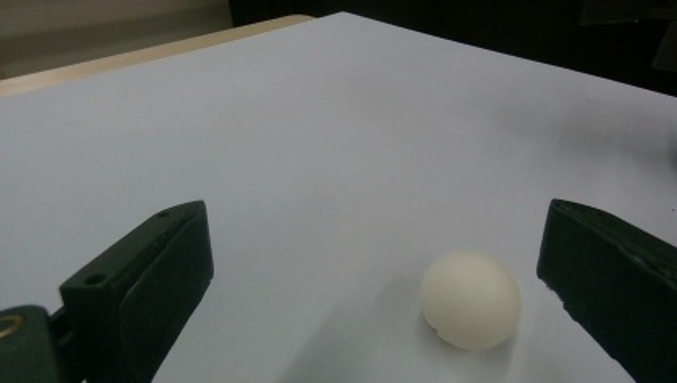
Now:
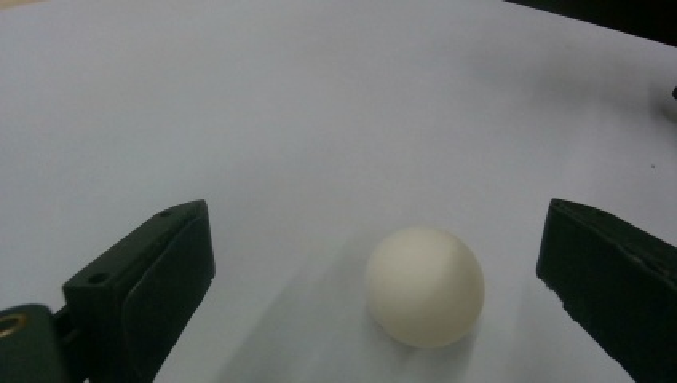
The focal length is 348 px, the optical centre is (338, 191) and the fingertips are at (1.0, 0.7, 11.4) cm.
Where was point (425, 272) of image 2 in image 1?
[472, 284]
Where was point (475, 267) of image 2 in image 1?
[512, 283]
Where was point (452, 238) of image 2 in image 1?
[493, 260]
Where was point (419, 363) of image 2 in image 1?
[467, 364]
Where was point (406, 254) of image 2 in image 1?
[455, 270]
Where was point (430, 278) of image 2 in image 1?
[476, 289]
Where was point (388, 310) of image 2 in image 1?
[442, 315]
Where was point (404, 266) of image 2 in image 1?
[454, 280]
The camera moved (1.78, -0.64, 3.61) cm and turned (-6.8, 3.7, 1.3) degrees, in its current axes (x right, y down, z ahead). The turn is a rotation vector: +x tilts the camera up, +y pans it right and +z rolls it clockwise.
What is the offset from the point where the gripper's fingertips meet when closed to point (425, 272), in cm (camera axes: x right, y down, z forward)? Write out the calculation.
Same point in image 1: (472, 284)
Lens distortion: small
Without the rotation = (472, 284) rotated by (6.8, -3.7, -1.3) degrees = (446, 237)
Parallax in y = 237 - 272 = -35 px
Pixels from centre = 237 - 191 = 46 px
Depth = (focal length · move down - pixels from centre · move ahead) / parallax = (348 · (-0.64) - 46 · 3.61) / (-35) = (-222.72 - 166.06) / (-35) = -388.78 / (-35) = 11.1 cm
Right of the camera = (x - centre x) · depth / focal length = (425 - 338) · 11.1 / 348 = 2.8 cm
Down from the camera = (y - centre y) · depth / focal length = (272 - 191) · 11.1 / 348 = 2.6 cm
From the fingertips = (right, down, depth) - fingertips = (2.8, 2.6, 11.1) - (1.0, 0.7, 11.4) = (1.8, 1.9, -0.3) cm
Between the fingers? maybe
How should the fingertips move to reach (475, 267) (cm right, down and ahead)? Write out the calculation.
Same point in image 1: (512, 283)
Lens distortion: small
Without the rotation = (512, 283) rotated by (6.8, -3.7, -1.3) degrees = (483, 234)
Parallax in y = 234 - 267 = -33 px
Pixels from centre = 234 - 191 = 43 px
Depth = (focal length · move down - pixels from centre · move ahead) / parallax = (348 · (-0.64) - 43 · 3.61) / (-33) = (-222.72 - 155.23) / (-33) = -377.95 / (-33) = 11.5 cm
Right of the camera = (x - centre x) · depth / focal length = (475 - 338) · 11.5 / 348 = 4.5 cm
Down from the camera = (y - centre y) · depth / focal length = (267 - 191) · 11.5 / 348 = 2.5 cm
From the fingertips = (right, down, depth) - fingertips = (4.5, 2.5, 11.5) - (1.0, 0.7, 11.4) = (3.5, 1.8, 0.1) cm
Between the fingers? maybe
